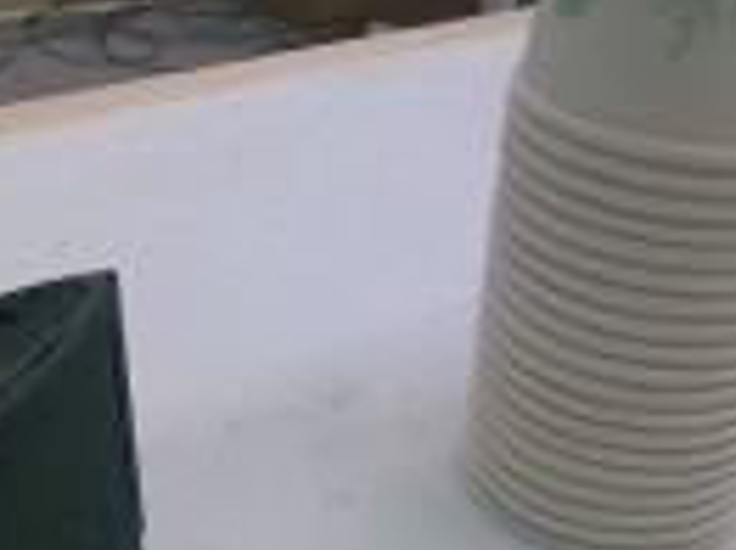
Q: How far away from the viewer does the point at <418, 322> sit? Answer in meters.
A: I'd estimate 0.361 meters.
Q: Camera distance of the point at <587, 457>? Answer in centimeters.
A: 25.9 centimeters.
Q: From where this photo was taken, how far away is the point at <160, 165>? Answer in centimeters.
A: Estimated at 45.1 centimeters.
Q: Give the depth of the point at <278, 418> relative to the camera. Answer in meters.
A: It's 0.314 meters away.
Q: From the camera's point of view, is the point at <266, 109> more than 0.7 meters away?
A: No.
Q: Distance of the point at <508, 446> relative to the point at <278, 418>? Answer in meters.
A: The distance is about 0.068 meters.
